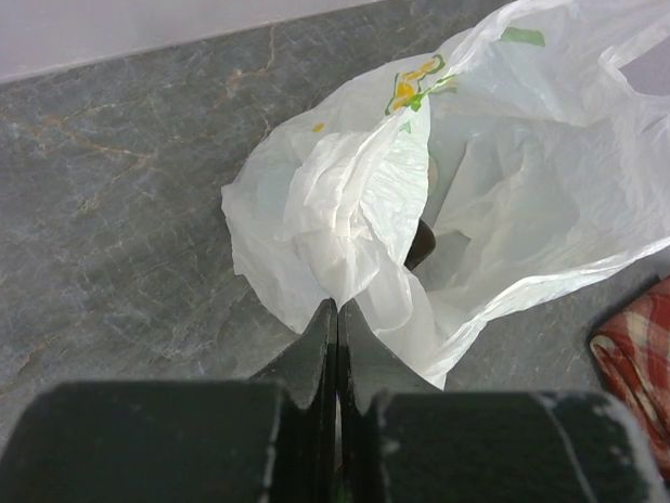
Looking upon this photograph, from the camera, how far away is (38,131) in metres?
0.361

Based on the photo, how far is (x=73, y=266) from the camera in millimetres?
351

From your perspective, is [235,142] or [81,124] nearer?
[81,124]

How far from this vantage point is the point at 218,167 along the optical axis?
415mm

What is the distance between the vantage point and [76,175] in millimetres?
366

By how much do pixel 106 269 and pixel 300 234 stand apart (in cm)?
27.8

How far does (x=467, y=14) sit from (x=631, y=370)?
539 mm

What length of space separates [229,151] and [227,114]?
0.130 ft

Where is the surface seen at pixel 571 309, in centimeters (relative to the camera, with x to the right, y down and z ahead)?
(32.2, 7.9, 56.5)

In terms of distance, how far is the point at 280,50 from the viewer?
46.9cm

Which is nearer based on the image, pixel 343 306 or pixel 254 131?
pixel 343 306

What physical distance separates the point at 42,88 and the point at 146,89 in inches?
3.27

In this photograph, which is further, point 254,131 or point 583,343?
point 583,343

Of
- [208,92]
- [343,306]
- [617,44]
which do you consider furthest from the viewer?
[208,92]

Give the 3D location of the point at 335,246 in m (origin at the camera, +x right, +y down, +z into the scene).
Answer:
(0.000, -0.002, 0.143)

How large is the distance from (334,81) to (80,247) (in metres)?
0.314

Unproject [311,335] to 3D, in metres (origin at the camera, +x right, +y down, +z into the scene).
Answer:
(-0.006, 0.021, 0.108)

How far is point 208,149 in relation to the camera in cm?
41.5

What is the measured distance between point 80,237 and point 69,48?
0.174 metres

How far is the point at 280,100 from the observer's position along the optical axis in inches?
17.97

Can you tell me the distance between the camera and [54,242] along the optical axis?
34.9cm

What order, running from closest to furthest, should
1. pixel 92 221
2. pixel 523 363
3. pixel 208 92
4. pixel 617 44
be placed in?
pixel 617 44 → pixel 92 221 → pixel 208 92 → pixel 523 363

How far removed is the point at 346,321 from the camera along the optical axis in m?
0.121
